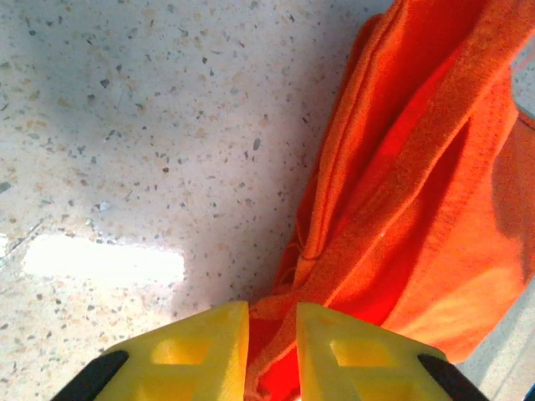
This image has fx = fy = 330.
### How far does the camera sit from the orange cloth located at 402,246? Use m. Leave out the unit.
0.166

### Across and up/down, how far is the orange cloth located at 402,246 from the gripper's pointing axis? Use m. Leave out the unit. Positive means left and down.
-0.067, 0.024

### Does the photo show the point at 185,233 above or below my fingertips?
above

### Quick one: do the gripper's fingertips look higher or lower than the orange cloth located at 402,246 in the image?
lower

